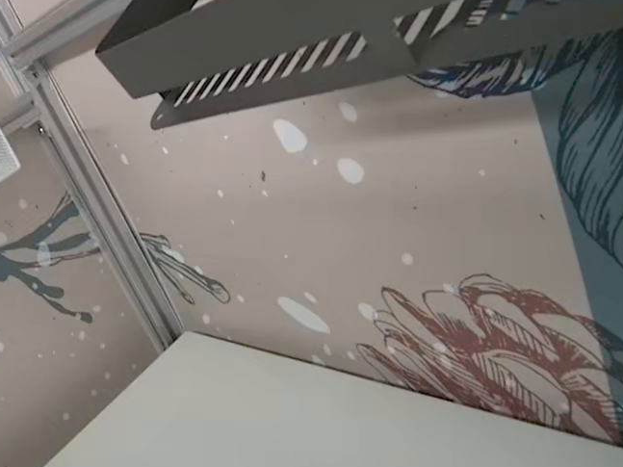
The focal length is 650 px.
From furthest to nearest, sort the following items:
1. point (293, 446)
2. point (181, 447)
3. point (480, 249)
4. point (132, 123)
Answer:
1. point (132, 123)
2. point (181, 447)
3. point (293, 446)
4. point (480, 249)

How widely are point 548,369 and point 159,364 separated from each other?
0.46m

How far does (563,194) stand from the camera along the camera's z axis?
1.568ft

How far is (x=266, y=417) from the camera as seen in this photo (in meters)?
0.67

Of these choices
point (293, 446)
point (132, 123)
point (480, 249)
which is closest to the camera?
point (480, 249)

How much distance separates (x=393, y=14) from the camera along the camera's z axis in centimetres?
26.2

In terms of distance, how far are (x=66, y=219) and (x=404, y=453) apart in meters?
0.50

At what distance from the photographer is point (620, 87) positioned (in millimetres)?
423

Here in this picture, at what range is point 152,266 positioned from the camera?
865 millimetres

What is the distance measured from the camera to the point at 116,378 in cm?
87.2

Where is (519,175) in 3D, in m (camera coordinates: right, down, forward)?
(0.125, -0.034, 0.488)

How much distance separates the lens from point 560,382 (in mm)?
555

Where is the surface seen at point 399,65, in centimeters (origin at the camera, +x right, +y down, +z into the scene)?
(3.0, -6.2, 28.1)

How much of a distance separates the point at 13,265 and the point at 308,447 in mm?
424

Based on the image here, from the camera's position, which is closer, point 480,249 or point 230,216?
point 480,249

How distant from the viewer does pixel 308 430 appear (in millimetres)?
636

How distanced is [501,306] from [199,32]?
33.0 cm

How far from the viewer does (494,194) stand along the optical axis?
1.664ft

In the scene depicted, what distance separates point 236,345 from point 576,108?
0.48m

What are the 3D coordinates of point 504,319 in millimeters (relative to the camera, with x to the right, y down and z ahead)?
(133, 62, 557)

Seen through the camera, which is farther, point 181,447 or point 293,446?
point 181,447

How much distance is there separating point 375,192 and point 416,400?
0.18m

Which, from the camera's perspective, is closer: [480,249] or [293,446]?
[480,249]
